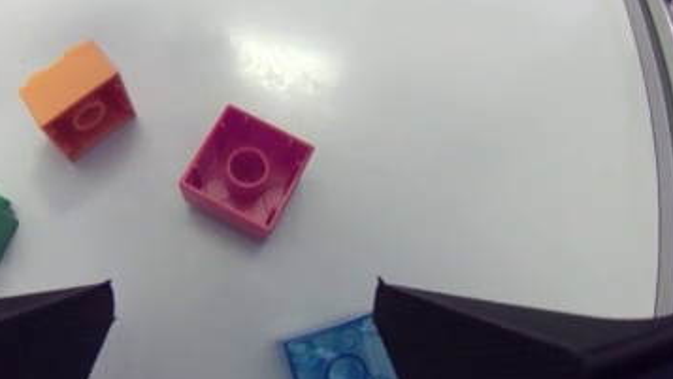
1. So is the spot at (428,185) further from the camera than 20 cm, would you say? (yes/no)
No
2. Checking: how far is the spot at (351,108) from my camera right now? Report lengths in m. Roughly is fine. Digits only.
0.17
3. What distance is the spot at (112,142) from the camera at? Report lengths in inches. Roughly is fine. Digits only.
6
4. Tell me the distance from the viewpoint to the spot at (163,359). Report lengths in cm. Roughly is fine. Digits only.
13
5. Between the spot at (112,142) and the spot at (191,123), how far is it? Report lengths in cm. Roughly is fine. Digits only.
3
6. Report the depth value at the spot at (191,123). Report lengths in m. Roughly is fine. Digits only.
0.15
